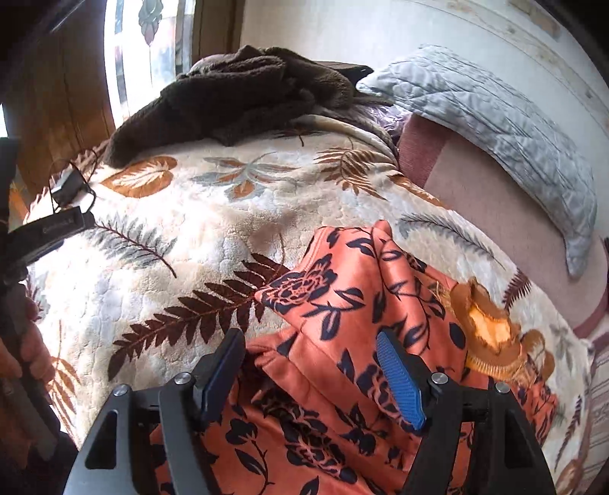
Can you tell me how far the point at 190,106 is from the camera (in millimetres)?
309

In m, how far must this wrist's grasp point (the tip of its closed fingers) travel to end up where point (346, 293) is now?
0.054

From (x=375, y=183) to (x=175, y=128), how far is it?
390 mm

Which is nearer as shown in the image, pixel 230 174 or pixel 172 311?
pixel 172 311

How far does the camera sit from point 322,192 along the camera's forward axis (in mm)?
335

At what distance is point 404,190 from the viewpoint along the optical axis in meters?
0.399

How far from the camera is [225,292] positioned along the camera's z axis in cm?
21.7

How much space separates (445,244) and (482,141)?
0.218m

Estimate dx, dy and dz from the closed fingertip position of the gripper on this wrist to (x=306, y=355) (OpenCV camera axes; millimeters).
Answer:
(-3, 24, 27)

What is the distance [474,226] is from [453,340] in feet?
1.135

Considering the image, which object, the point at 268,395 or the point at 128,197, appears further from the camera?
the point at 128,197

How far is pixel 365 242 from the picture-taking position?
19.6cm

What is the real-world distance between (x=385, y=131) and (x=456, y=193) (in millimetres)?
213

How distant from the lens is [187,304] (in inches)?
7.82

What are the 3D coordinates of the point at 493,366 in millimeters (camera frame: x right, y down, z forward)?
(242, 128, 214)

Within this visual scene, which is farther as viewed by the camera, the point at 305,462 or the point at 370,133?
the point at 370,133

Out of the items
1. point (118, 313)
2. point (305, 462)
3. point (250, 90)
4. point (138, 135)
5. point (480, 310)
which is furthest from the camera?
point (250, 90)

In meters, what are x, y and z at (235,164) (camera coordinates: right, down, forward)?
(-0.119, -0.168, 0.337)

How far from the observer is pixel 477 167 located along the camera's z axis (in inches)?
13.95

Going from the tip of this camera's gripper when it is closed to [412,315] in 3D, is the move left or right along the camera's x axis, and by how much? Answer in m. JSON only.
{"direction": "right", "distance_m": 0.083}

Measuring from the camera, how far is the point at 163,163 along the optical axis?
315 millimetres

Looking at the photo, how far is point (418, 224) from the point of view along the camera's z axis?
34.5cm

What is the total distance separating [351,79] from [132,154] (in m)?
0.541

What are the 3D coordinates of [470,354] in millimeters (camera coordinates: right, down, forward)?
(199, 105, 223)

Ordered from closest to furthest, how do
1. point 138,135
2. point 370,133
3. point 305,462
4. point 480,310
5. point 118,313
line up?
point 305,462 → point 118,313 → point 480,310 → point 138,135 → point 370,133

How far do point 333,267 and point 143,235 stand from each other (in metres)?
0.234

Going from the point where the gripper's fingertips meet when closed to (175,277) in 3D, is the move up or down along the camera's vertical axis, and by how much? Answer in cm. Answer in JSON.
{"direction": "up", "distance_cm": 2.8}
